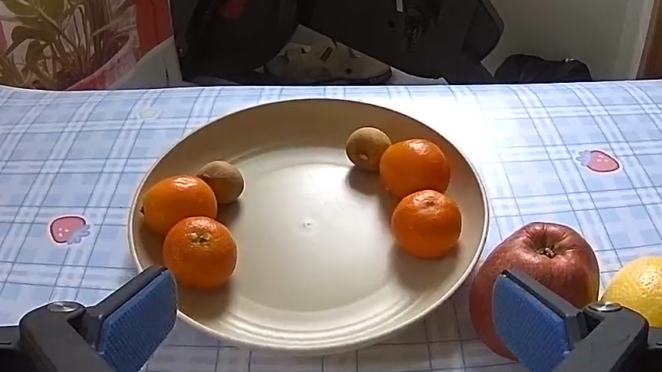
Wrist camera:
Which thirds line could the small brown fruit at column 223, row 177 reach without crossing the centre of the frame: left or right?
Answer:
left
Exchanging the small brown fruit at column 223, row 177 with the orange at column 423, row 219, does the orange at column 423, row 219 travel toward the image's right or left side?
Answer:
left
